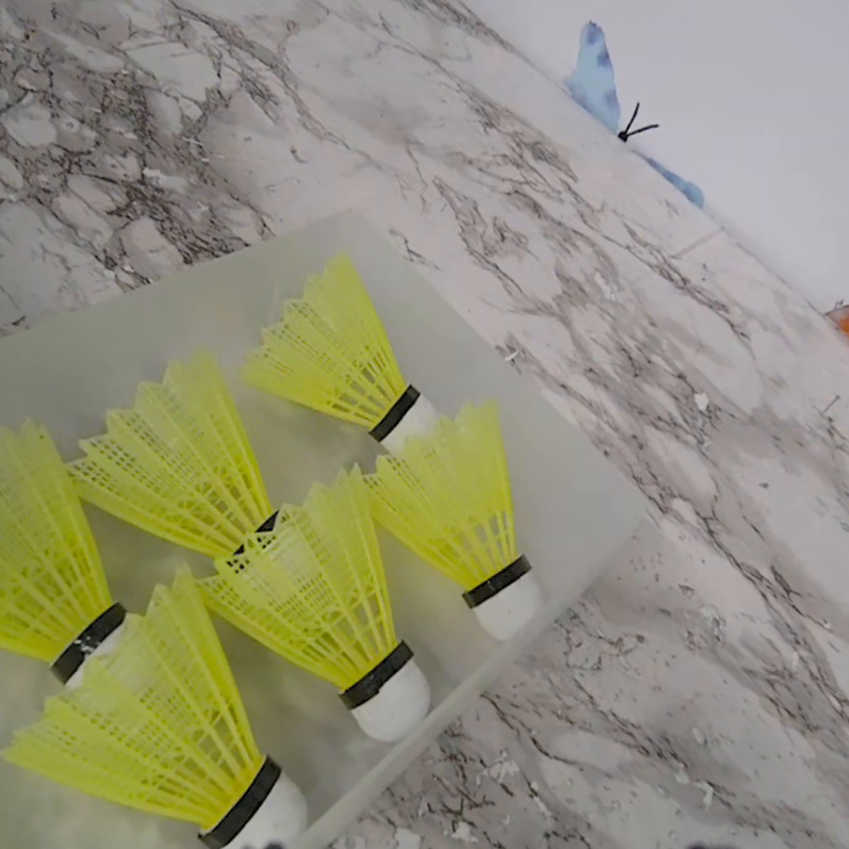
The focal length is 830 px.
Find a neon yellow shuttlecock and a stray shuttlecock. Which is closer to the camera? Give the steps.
Neon yellow shuttlecock: pixel (148, 741), depth: about 20.4 cm
Stray shuttlecock: pixel (442, 485), depth: about 28.4 cm
Depths: 20.4 < 28.4
Closer: neon yellow shuttlecock
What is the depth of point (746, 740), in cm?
31.9
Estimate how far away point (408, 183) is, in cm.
45.7
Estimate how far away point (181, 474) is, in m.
0.239
